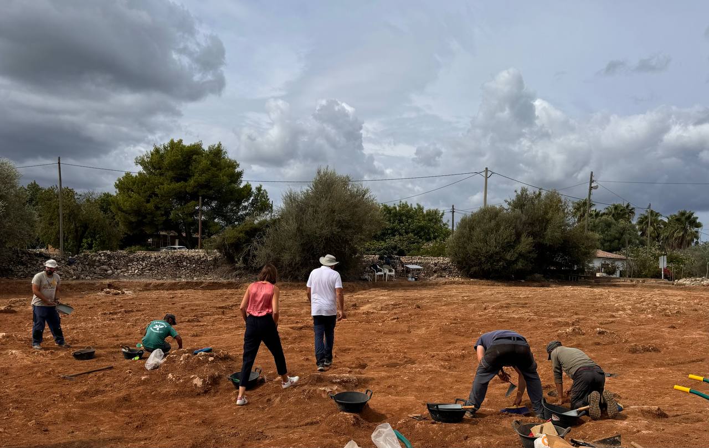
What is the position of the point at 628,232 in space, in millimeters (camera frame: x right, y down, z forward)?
(30637, 927, 54344)

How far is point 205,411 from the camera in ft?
18.8

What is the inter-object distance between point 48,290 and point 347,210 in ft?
53.1

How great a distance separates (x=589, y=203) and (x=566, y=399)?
36.3 metres

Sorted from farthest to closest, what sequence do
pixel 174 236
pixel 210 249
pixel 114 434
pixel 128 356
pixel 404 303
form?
pixel 174 236
pixel 210 249
pixel 404 303
pixel 128 356
pixel 114 434

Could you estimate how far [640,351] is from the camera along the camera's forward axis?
9375 millimetres

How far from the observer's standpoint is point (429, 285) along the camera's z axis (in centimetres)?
2558

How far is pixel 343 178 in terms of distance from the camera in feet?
82.8

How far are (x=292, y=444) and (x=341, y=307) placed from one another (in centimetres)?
278

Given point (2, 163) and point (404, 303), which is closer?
point (404, 303)

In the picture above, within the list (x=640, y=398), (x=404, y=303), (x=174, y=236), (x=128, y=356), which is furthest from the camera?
(x=174, y=236)

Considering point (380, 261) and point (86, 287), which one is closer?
point (86, 287)

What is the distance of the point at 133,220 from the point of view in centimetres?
3716

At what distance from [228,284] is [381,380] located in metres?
17.5

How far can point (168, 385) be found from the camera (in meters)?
6.54

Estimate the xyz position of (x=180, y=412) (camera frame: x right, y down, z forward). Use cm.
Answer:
(-204, 221, 572)

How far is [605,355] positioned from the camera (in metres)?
9.09

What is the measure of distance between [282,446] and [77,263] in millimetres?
23739

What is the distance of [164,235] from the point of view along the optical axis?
46594 mm

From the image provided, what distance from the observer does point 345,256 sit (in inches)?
983

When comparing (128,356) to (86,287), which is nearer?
(128,356)

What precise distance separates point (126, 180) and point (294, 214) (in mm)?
20378

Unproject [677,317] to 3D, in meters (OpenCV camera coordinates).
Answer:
(9.05, 2.62, 13.62)
